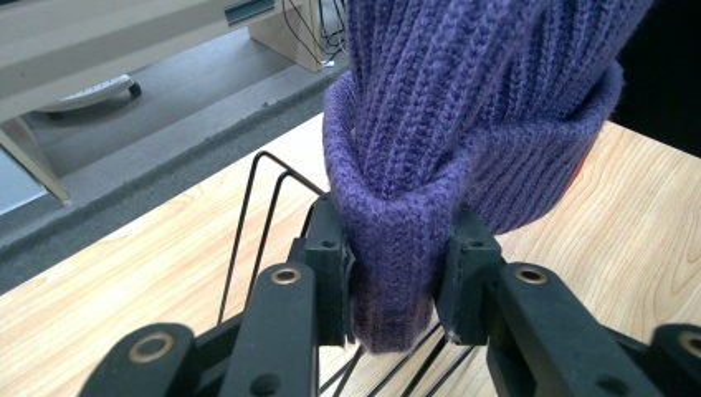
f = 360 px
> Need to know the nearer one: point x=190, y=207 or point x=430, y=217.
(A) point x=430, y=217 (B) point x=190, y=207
A
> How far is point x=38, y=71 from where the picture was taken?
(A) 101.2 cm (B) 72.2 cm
A
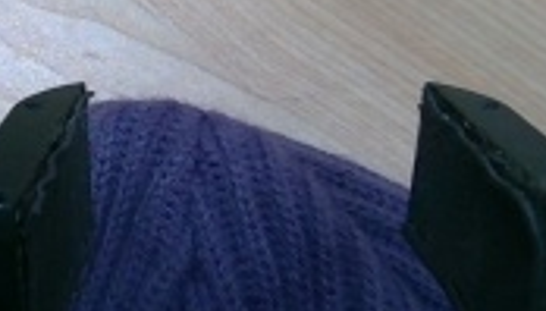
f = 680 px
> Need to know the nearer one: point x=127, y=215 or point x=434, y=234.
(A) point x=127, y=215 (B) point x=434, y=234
B
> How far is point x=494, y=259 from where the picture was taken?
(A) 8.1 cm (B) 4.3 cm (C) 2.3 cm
A
